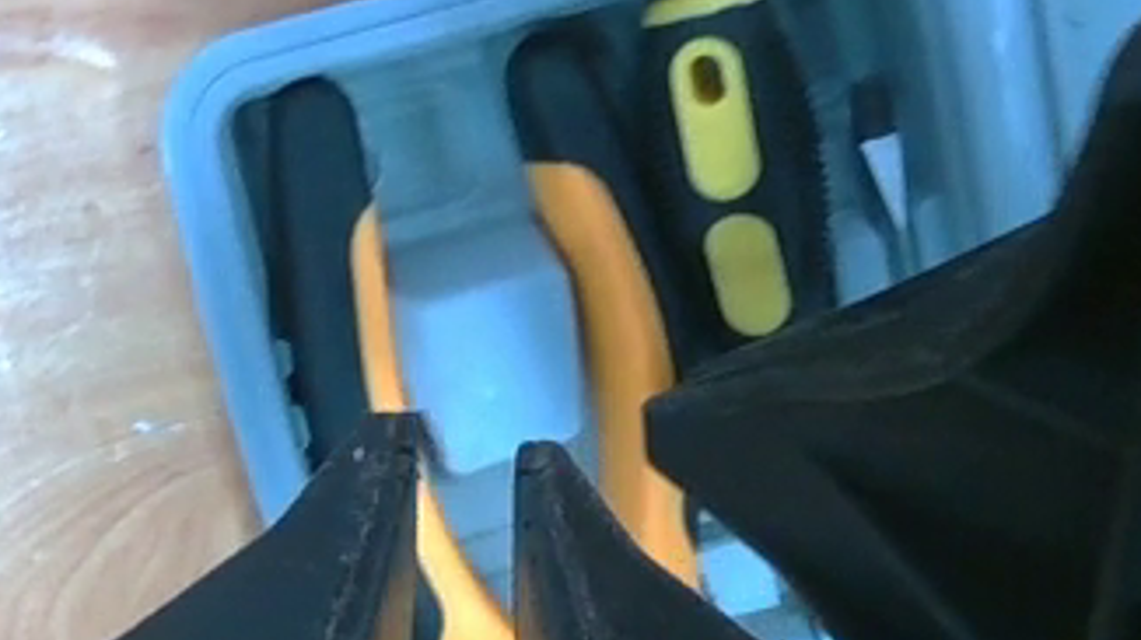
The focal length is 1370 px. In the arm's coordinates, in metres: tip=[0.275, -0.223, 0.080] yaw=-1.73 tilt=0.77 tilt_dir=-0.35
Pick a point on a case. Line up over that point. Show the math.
Case: pixel (992, 19)
Where the gripper would land: (404, 383)
Gap right in the image: about 0.086 m
Gap up in the image: about 0.053 m
Image right, in the arm's axes = (cos(yaw), sin(yaw)) = (cos(-1.73), sin(-1.73)) = (-0.159, -0.987)
Image up, in the arm's axes = (-sin(yaw), cos(yaw)) = (0.987, -0.159)
Move = gap right * image right + gap up * image up = 0.086 * (-0.159, -0.987) + 0.053 * (0.987, -0.159) = (0.039, -0.093) m
Goal = tip + move = (0.275, -0.223) + (0.039, -0.093) = (0.314, -0.316) m
Length of the move = sqrt(0.039^2 + (-0.093)^2) = 0.101 m
Lined up already (within 0.02 m)? 0.101 >= 0.02, so no
